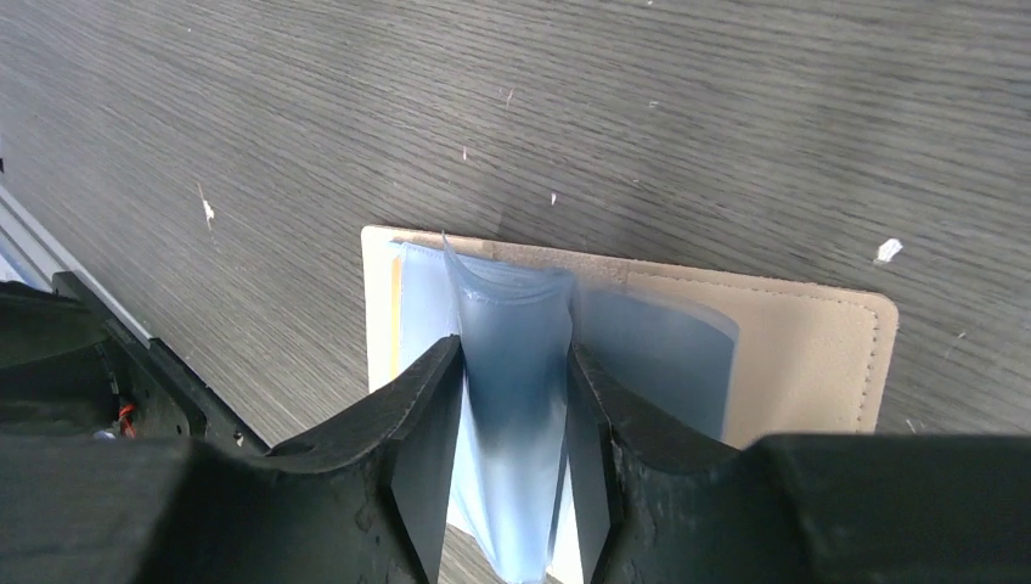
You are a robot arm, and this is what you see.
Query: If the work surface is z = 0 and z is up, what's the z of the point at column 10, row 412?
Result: 0.066m.
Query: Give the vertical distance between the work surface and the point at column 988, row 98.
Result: 0.000m.
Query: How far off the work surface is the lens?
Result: 0.132m.
